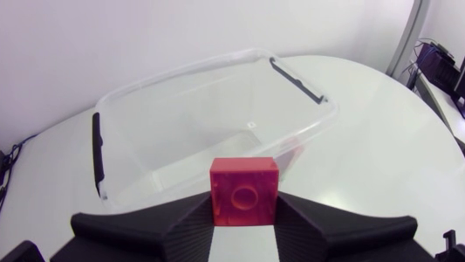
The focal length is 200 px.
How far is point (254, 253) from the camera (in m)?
0.272
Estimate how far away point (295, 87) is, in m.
0.283
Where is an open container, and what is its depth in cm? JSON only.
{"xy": [320, 108], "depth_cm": 25.0}
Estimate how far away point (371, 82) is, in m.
0.620
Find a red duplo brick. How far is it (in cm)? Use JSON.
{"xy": [243, 185], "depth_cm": 9.2}
